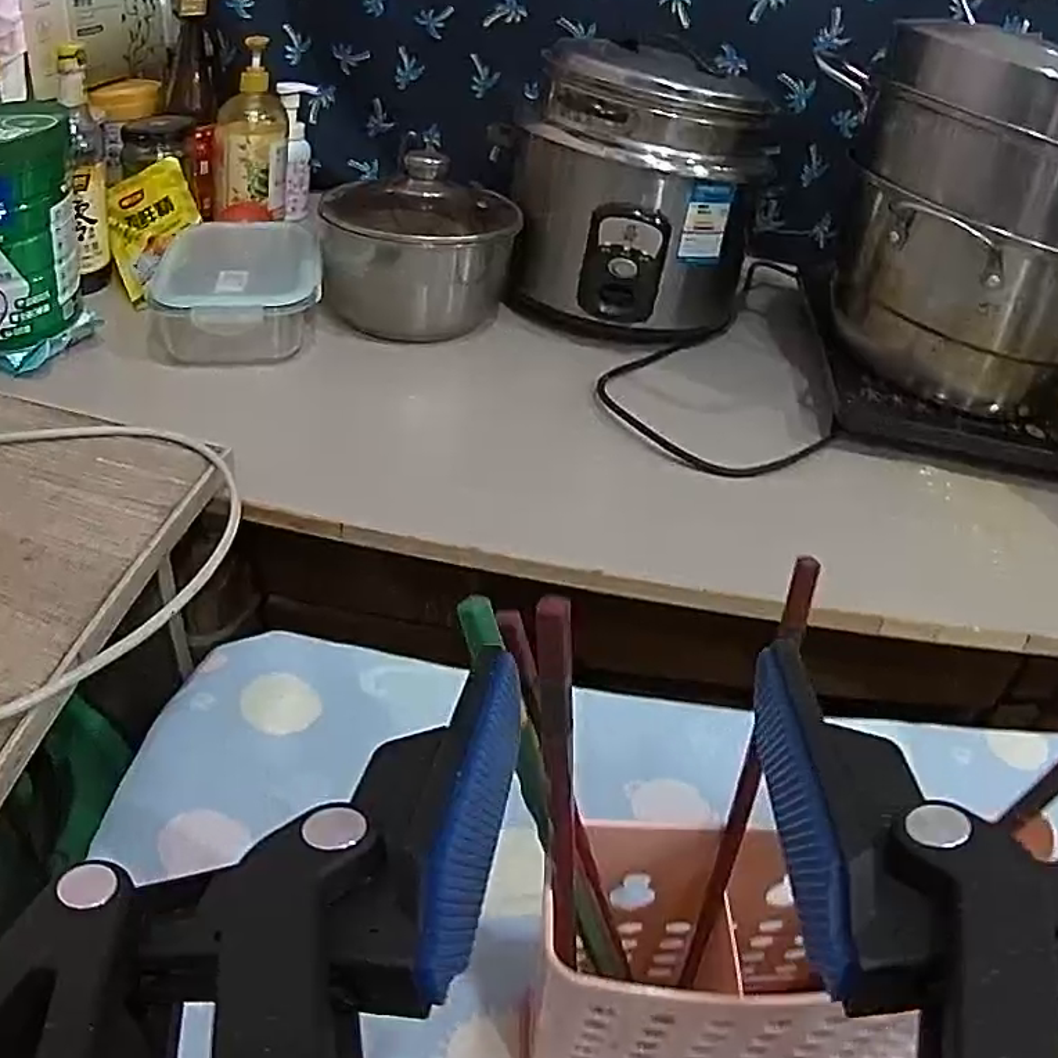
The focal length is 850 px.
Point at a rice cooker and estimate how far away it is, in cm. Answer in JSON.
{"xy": [643, 159], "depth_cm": 70.4}
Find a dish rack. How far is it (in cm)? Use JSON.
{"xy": [742, 1042], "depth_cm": 22.9}
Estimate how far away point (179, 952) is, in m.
0.06
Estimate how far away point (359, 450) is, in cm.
59.0
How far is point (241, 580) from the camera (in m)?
0.66
